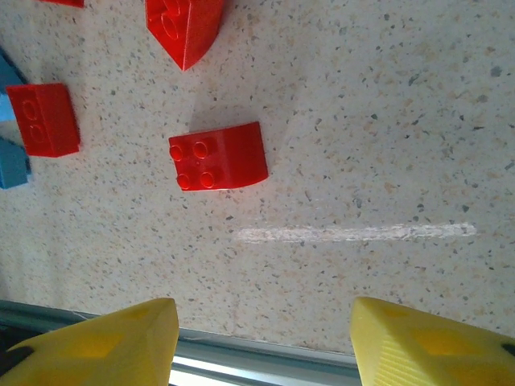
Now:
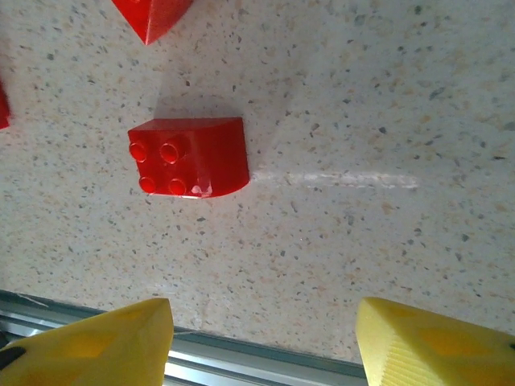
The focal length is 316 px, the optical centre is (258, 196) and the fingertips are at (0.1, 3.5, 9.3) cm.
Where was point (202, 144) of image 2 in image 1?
[227, 141]
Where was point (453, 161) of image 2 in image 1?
[439, 136]
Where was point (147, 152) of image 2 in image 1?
[183, 152]
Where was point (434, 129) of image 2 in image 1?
[417, 109]
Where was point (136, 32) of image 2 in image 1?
[175, 63]
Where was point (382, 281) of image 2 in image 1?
[396, 263]
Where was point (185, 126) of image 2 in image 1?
[213, 130]
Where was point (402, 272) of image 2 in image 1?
[413, 250]
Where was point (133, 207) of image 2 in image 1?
[172, 213]
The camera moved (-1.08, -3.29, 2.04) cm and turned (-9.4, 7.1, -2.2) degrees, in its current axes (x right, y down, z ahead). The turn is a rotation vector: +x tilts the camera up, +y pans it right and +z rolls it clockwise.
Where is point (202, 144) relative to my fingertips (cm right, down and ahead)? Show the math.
In image 1: (227, 141)
Lens distortion: small
Without the rotation = (227, 141) rotated by (9.4, -7.1, 2.2) degrees = (188, 82)
Shift in y = 82 - 144 = -62 px
Pixels from centre = 82 - 196 = -114 px
Depth = (focal length × move down - pixels from centre × move ahead) / shift = (316 × (-3.29) - (-114) × 2.04) / (-62) = (-1039.64 - (-232.56)) / (-62) = -807.08 / (-62) = 13.0 cm
Right of the camera = (x - centre x) × depth / focal length = (202 - 258) × 13.0 / 316 = -2.3 cm
Down from the camera = (y - centre y) × depth / focal length = (144 - 196) × 13.0 / 316 = -2.1 cm
From the fingertips = (right, down, depth) - fingertips = (-2.3, -2.1, 13.0) - (0.1, 3.5, 9.3) = (-2.4, -5.6, 3.7) cm
Between the fingers? no
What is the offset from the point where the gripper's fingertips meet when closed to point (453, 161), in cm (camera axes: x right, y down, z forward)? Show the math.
In image 1: (439, 136)
Lens distortion: small
Without the rotation = (439, 136) rotated by (9.4, -7.1, 2.2) degrees = (400, 92)
Shift in y = 92 - 161 = -69 px
Pixels from centre = 92 - 196 = -104 px
Depth = (focal length × move down - pixels from centre × move ahead) / shift = (316 × (-3.29) - (-104) × 2.04) / (-69) = (-1039.64 - (-212.16)) / (-69) = -827.48 / (-69) = 12.0 cm
Right of the camera = (x - centre x) × depth / focal length = (453 - 258) × 12.0 / 316 = 7.4 cm
Down from the camera = (y - centre y) × depth / focal length = (161 - 196) × 12.0 / 316 = -1.3 cm
From the fingertips = (right, down, depth) - fingertips = (7.4, -1.3, 12.0) - (0.1, 3.5, 9.3) = (7.3, -4.8, 2.7) cm
Between the fingers? no
